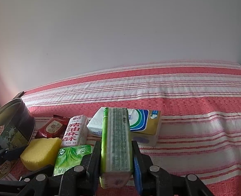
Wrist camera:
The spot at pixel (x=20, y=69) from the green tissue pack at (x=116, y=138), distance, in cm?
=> around 70.6 cm
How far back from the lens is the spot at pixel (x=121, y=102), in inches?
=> around 10.3 in
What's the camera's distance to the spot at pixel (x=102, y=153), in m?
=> around 0.090 m
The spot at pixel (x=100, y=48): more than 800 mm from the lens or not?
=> no
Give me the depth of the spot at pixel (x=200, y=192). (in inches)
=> around 1.9 in
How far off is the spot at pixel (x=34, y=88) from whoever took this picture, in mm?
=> around 545 mm
